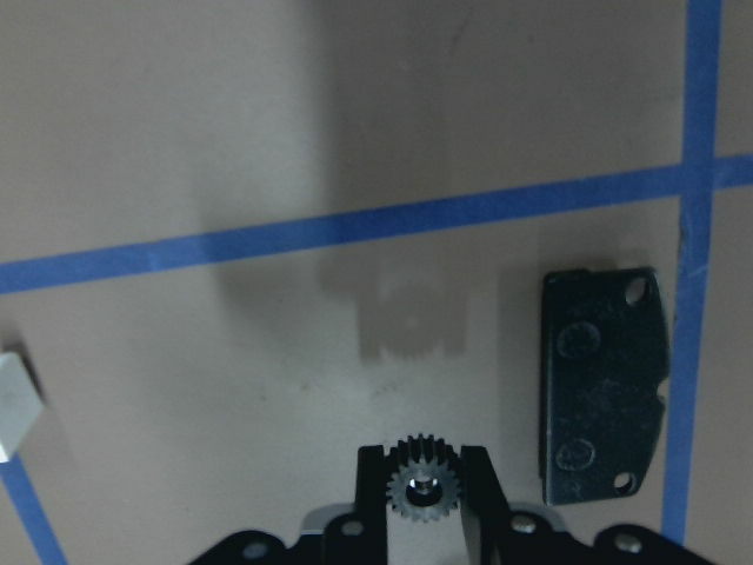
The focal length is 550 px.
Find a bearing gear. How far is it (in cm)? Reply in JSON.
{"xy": [425, 483], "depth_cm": 14.8}
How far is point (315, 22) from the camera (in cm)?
14.8
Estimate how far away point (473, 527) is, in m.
0.132
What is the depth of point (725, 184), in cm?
17.0
